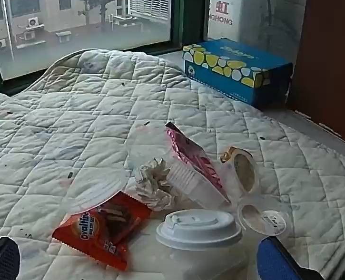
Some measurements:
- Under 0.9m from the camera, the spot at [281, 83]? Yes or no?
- yes
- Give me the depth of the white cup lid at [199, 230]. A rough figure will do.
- approximately 0.27m
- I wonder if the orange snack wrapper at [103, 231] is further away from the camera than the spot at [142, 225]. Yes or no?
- no
